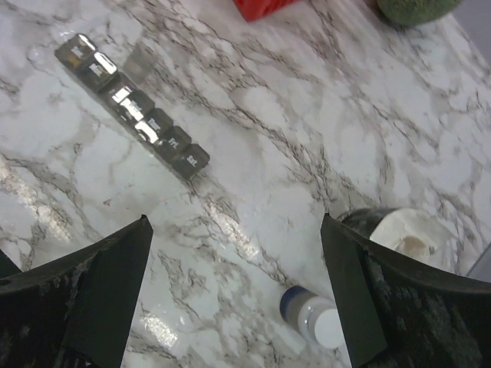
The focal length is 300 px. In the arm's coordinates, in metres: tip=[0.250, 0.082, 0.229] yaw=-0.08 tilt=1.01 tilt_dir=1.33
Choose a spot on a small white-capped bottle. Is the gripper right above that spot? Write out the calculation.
Small white-capped bottle: pixel (315, 318)
Spot straight below the gripper: (197, 223)
Gap right in the picture ~ 0.110 m
Gap up in the picture ~ -0.095 m
Picture right, in the arm's axes = (cos(yaw), sin(yaw)) = (cos(-0.08), sin(-0.08)) = (0.997, -0.080)
Picture up, in the arm's axes = (-sin(yaw), cos(yaw)) = (0.080, 0.997)
Move = gap right * picture right + gap up * picture up = 0.110 * (0.997, -0.080) + (-0.095) * (0.080, 0.997) = (0.102, -0.104) m
Target = tip + move = (0.250, 0.082) + (0.102, -0.104) = (0.352, -0.022) m
Length of the move = sqrt(0.102**2 + (-0.104)**2) = 0.146 m
Lined up (within 0.02 m)? 0.146 >= 0.02, so no
